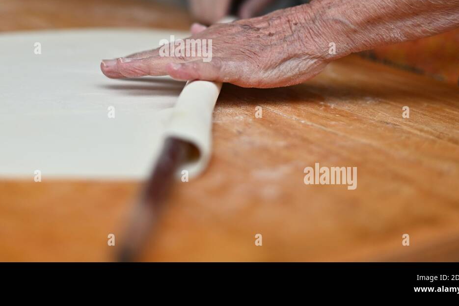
How far back from the lens is the thin wooden rolling pin located at (175, 158)? A rough figure will do.
Answer: It's 80 cm away.
